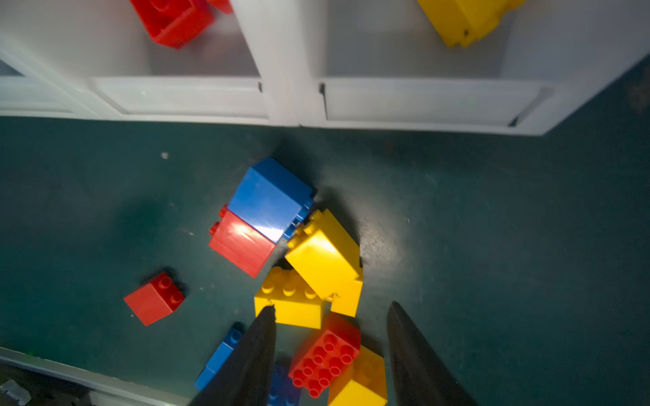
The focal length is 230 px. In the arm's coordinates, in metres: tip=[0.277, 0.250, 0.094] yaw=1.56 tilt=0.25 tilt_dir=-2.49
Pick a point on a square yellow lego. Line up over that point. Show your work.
Square yellow lego: pixel (323, 250)
Going straight down, the gripper lands at: (335, 251)
Gap right in the image ~ -0.008 m
Gap up in the image ~ 0.001 m
Image right, in the arm's axes = (cos(yaw), sin(yaw)) = (cos(1.56), sin(1.56)) = (0.011, 1.000)
Image up, in the arm's axes = (-sin(yaw), cos(yaw)) = (-1.000, 0.011)
Move = gap right * image right + gap up * image up = -0.008 * (0.011, 1.000) + 0.001 * (-1.000, 0.011) = (-0.001, -0.008) m
New position = tip + move = (0.277, 0.250) + (-0.001, -0.008) = (0.276, 0.242) m
Length of the move = sqrt((-0.001)**2 + (-0.008)**2) = 0.008 m
Lined up already (within 0.02 m)? 0.008 < 0.02, so yes
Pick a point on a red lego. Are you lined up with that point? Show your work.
Red lego: pixel (159, 298)
Going straight down, the gripper lands at: (335, 251)
Gap right in the image ~ -0.154 m
Gap up in the image ~ -0.063 m
Image right, in the arm's axes = (cos(yaw), sin(yaw)) = (cos(1.56), sin(1.56)) = (0.011, 1.000)
Image up, in the arm's axes = (-sin(yaw), cos(yaw)) = (-1.000, 0.011)
Move = gap right * image right + gap up * image up = -0.154 * (0.011, 1.000) + (-0.063) * (-1.000, 0.011) = (0.061, -0.155) m
New position = tip + move = (0.277, 0.250) + (0.061, -0.155) = (0.338, 0.095) m
Length of the move = sqrt(0.061**2 + (-0.155)**2) = 0.167 m
Lined up (within 0.02 m)? 0.167 >= 0.02, so no
